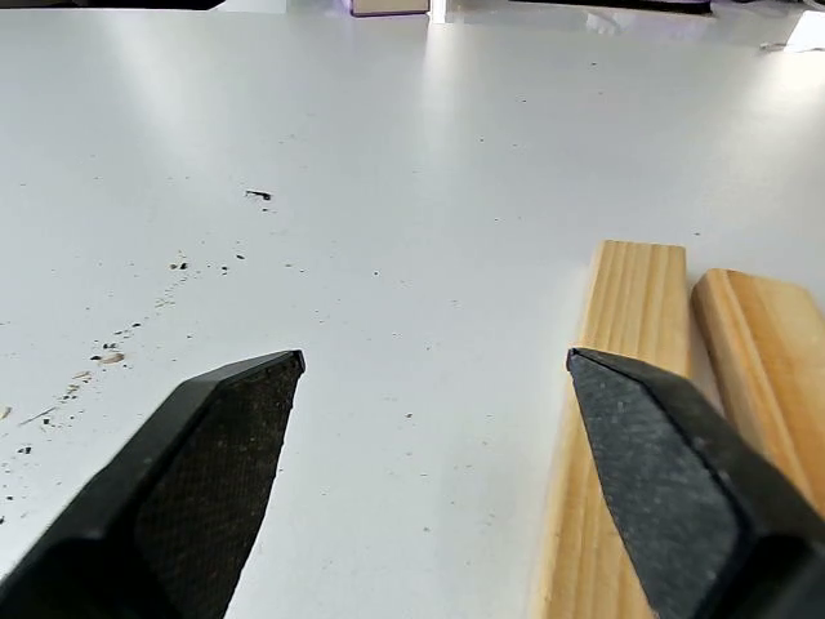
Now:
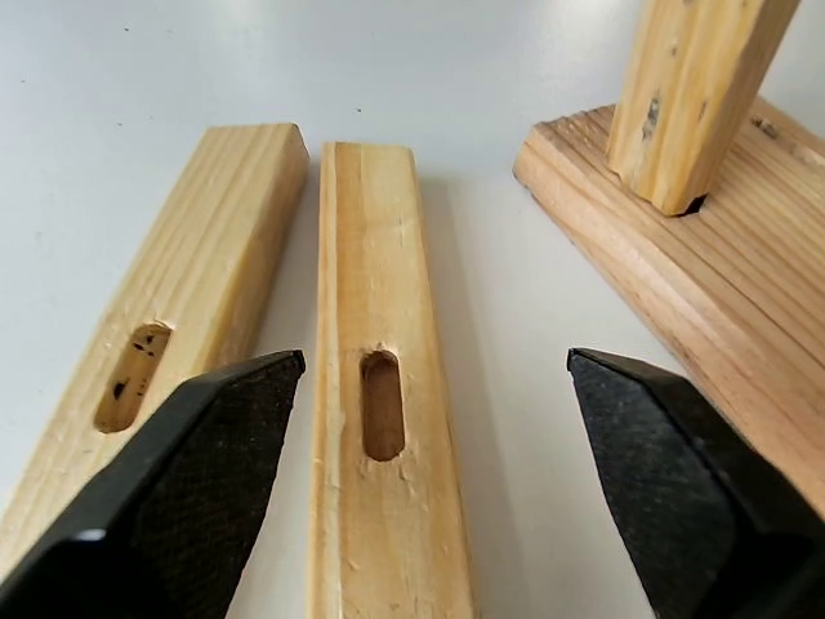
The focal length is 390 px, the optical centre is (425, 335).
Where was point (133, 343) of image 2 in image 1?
hidden
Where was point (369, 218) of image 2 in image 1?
[792, 354]
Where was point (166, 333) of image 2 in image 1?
hidden
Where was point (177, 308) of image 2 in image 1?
hidden
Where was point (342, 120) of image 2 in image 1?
[685, 241]
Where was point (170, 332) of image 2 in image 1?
hidden
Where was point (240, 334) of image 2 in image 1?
hidden
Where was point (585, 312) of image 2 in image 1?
out of view
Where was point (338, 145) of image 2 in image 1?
[730, 273]
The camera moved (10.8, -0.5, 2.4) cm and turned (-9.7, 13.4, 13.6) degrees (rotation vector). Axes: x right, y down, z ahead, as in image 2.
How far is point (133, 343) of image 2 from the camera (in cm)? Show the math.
Same point in image 1: hidden, so can't triangulate
Estimated depth: about 10.6 cm
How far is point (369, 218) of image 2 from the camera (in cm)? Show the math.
Same point in image 1: (792, 354)
Lens distortion: small
With the camera's turn undone = (792, 354) rotated by (9.7, -13.4, -13.6) degrees = (643, 225)
Shift in x = 643 - 369 = 274 px
Pixels from centre = 643 - 425 = 218 px
Depth = (focal length * move right - pixels from centre * move ahead) / shift = (390 * 10.8 - 218 * 2.4) / 274 = (4212 - 523.2) / 274 = 3688.8 / 274 = 13.5 cm
